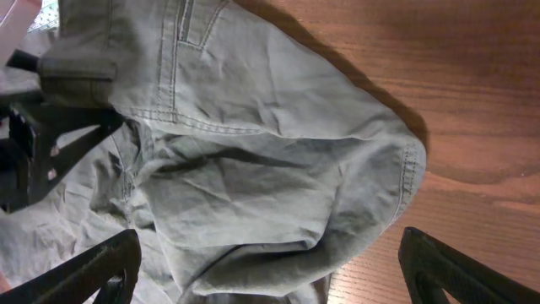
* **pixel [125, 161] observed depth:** 0.258 meters
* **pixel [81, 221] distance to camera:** 0.283 meters
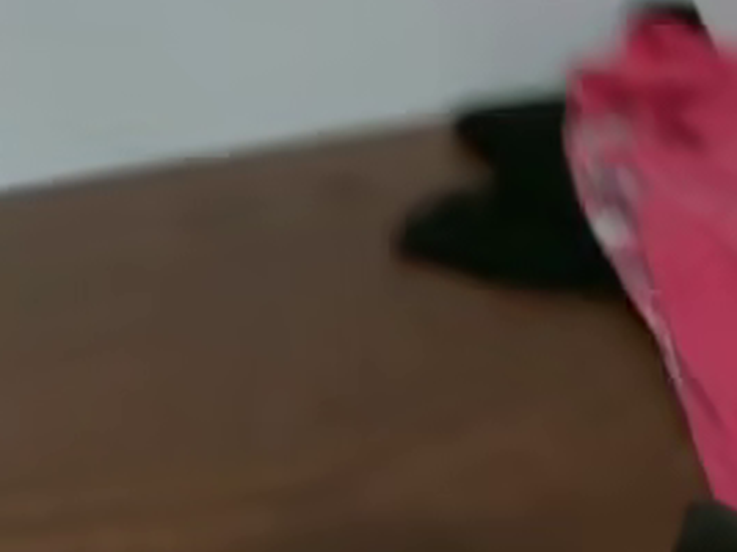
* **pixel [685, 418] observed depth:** 0.369 meters
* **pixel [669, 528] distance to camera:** 0.323 meters
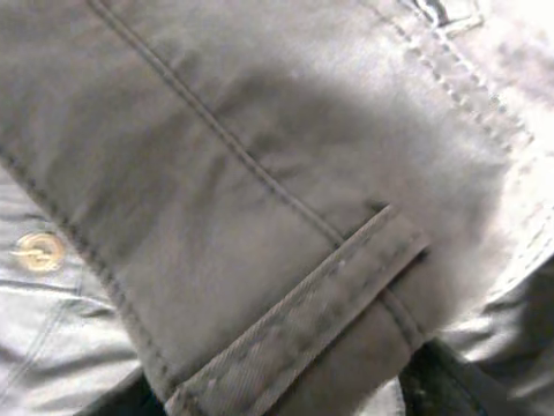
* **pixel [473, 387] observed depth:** 0.059 meters
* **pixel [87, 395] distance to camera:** 0.162 meters
